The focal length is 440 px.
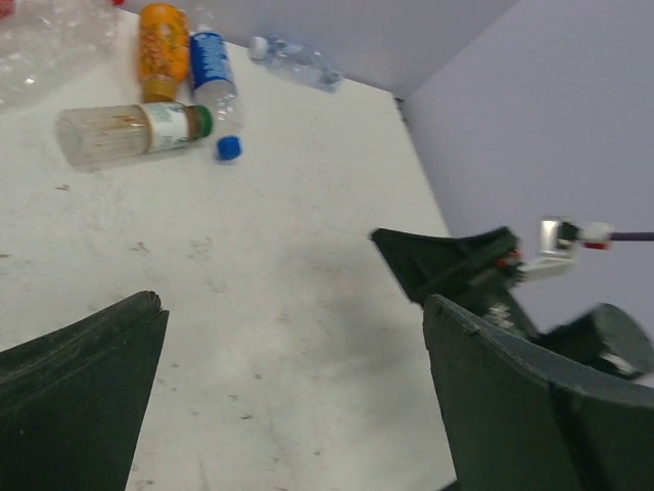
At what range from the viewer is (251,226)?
1.846 feet

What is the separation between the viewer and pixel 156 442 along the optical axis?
0.390m

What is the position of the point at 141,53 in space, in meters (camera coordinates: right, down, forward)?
(-0.221, -0.228, 0.517)

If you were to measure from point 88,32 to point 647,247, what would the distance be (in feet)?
2.690

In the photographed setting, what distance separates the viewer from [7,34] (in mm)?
436

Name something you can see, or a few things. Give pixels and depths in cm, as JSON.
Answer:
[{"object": "brown bottle", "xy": [131, 132], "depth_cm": 45.2}]

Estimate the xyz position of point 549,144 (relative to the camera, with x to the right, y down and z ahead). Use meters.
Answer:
(0.381, -0.173, 0.777)

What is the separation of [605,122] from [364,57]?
41.5 cm

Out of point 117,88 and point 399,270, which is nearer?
point 399,270

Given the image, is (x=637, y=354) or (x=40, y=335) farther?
(x=40, y=335)

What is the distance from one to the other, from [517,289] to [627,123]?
316mm

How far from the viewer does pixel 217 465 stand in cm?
41.5

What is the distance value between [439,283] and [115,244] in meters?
0.319

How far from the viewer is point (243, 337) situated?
49.0 centimetres

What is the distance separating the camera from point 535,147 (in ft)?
2.597

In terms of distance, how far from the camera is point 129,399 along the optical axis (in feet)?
0.383

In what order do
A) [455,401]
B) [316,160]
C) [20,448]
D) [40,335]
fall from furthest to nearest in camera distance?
[316,160] > [40,335] > [455,401] > [20,448]

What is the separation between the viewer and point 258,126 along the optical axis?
64.8cm
